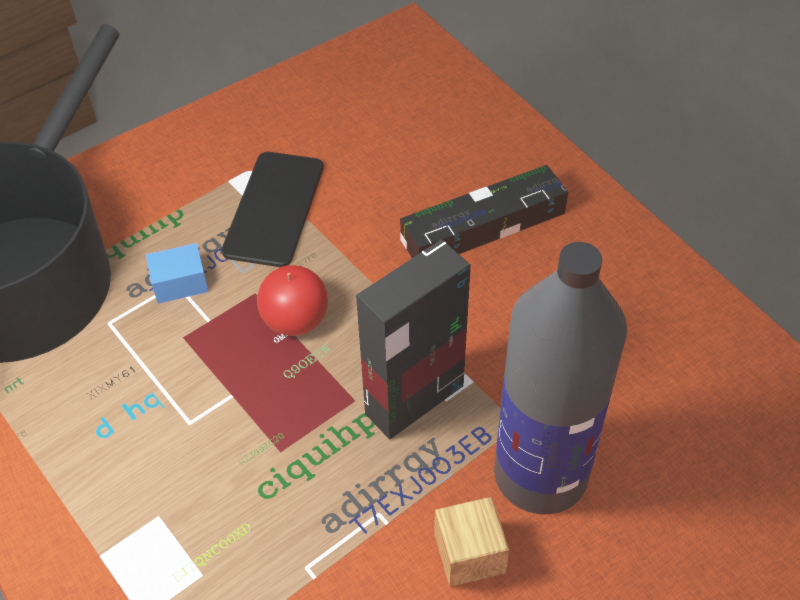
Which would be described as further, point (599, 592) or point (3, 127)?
point (3, 127)

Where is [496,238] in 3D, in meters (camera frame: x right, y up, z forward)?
(0.105, 0.067, 1.179)

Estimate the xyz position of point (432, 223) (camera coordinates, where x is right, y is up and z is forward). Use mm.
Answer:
(34, 81, 1148)

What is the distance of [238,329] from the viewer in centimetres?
111.4

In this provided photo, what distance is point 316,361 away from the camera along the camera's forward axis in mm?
1089

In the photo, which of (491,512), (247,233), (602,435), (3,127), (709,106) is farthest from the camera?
(709,106)

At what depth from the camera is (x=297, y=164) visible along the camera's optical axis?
4.080 ft

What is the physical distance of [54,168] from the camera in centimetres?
113.0

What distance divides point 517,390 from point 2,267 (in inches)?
24.05

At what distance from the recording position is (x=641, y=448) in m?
1.02

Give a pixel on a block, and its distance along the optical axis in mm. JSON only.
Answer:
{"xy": [471, 541], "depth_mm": 915}

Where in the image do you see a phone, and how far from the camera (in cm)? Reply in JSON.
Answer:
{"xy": [273, 209], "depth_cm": 120.2}

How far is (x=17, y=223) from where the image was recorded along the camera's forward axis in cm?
120.1

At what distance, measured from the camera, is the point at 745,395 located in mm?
1058

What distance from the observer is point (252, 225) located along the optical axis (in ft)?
3.90

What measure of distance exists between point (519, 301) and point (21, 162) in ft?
1.95

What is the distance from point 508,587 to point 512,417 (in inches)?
6.37

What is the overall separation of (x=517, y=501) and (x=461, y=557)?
0.10 metres

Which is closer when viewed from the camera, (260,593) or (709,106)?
(260,593)
